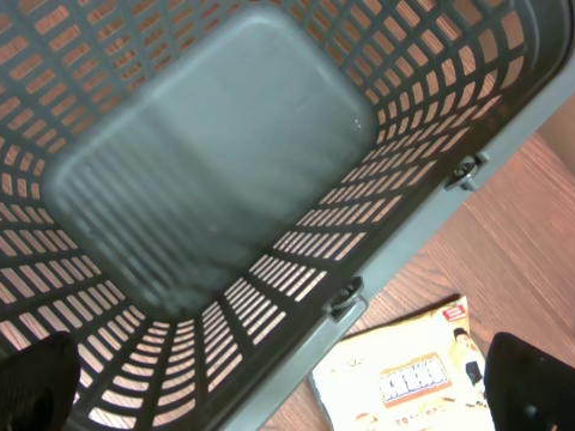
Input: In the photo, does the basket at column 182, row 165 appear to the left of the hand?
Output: yep
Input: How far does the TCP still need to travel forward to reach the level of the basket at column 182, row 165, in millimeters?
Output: 359
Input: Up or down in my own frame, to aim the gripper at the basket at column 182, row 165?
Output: down
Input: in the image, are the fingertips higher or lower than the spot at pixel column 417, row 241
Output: lower
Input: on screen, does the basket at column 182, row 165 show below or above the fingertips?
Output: above
